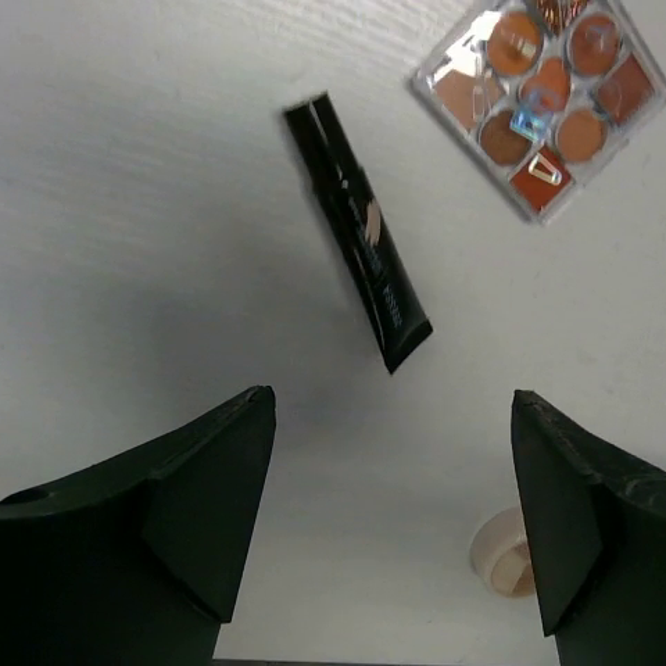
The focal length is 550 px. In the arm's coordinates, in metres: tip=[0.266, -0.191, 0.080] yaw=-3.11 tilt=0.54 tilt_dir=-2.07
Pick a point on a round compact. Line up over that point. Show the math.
Round compact: at (514, 42)
Going straight down, the gripper lands at: (346, 311)
Gap right in the image ~ 0.059 m
Gap up in the image ~ 0.092 m
Image right, in the arm's axes = (cos(yaw), sin(yaw)) = (cos(-3.11), sin(-3.11)) = (-1.000, -0.032)
Image up, in the arm's axes = (-sin(yaw), cos(yaw)) = (0.032, -1.000)
Move = gap right * image right + gap up * image up = 0.059 * (-1.000, -0.032) + 0.092 * (0.032, -1.000) = (-0.056, -0.094) m
Target = tip + move = (0.266, -0.191) + (-0.056, -0.094) = (0.210, -0.285) m
Length of the move = sqrt((-0.056)**2 + (-0.094)**2) = 0.109 m
Lined up before moving (within 0.02 m)? 0.109 >= 0.02, so no
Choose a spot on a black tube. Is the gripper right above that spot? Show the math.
Black tube: at (342, 186)
Going straight down, the gripper lands at: (346, 311)
Gap right in the image ~ -0.001 m
Gap up in the image ~ 0.049 m
Image right, in the arm's axes = (cos(yaw), sin(yaw)) = (cos(-3.11), sin(-3.11)) = (-1.000, -0.032)
Image up, in the arm's axes = (-sin(yaw), cos(yaw)) = (0.032, -1.000)
Move = gap right * image right + gap up * image up = -0.001 * (-1.000, -0.032) + 0.049 * (0.032, -1.000) = (0.003, -0.049) m
Target = tip + move = (0.266, -0.191) + (0.003, -0.049) = (0.269, -0.240) m
Length of the move = sqrt(0.003**2 + (-0.049)**2) = 0.049 m
Lined up (within 0.02 m)? 0.049 >= 0.02, so no
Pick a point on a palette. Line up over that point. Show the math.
Palette: at (545, 86)
Going straight down, the gripper lands at: (346, 311)
Gap right in the image ~ 0.072 m
Gap up in the image ~ 0.079 m
Image right, in the arm's axes = (cos(yaw), sin(yaw)) = (cos(-3.11), sin(-3.11)) = (-1.000, -0.032)
Image up, in the arm's axes = (-sin(yaw), cos(yaw)) = (0.032, -1.000)
Move = gap right * image right + gap up * image up = 0.072 * (-1.000, -0.032) + 0.079 * (0.032, -1.000) = (-0.069, -0.081) m
Target = tip + move = (0.266, -0.191) + (-0.069, -0.081) = (0.197, -0.272) m
Length of the move = sqrt((-0.069)**2 + (-0.081)**2) = 0.106 m
Lined up before moving (within 0.02 m)? 0.106 >= 0.02, so no
